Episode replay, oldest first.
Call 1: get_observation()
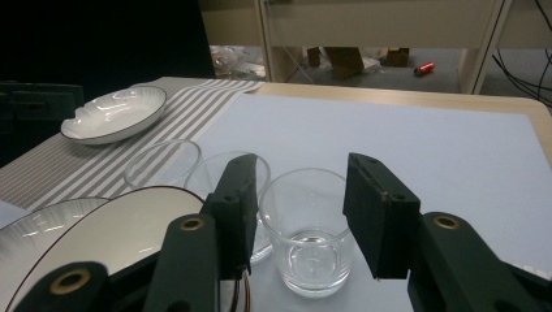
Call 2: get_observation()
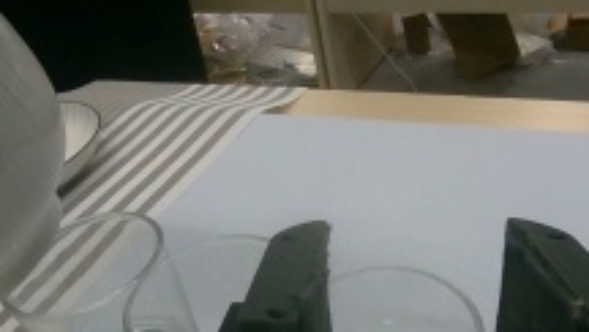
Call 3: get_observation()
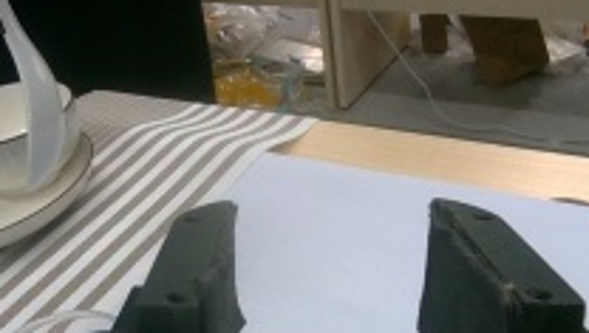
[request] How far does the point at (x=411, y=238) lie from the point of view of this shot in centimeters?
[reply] Approximately 40.6 centimetres.
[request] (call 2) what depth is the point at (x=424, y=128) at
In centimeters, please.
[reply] Depth: 49.2 centimetres.
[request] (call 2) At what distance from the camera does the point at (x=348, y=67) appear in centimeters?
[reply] Its depth is about 208.0 centimetres.
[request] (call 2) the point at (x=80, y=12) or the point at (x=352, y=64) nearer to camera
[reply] Pretty sure it's the point at (x=80, y=12).
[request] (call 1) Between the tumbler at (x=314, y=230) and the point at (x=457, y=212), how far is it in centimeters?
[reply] Roughly 14.6 centimetres in a straight line.
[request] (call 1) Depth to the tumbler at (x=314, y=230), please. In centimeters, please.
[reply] Approximately 26.9 centimetres.
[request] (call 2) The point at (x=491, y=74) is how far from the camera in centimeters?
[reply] About 208.5 centimetres.
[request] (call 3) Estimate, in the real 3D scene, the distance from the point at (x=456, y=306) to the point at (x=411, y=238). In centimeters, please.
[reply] Roughly 32.6 centimetres in a straight line.
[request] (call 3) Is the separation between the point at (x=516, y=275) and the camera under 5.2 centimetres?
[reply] Nope.
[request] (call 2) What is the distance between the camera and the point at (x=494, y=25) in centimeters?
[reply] Somewhere near 198.8 centimetres.
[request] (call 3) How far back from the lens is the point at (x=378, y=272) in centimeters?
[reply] The camera is 38.2 centimetres from the point at (x=378, y=272).
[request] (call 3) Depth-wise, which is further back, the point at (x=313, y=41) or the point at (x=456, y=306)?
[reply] It would be the point at (x=313, y=41).
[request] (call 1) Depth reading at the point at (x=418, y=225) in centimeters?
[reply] The camera is 6.8 centimetres from the point at (x=418, y=225).
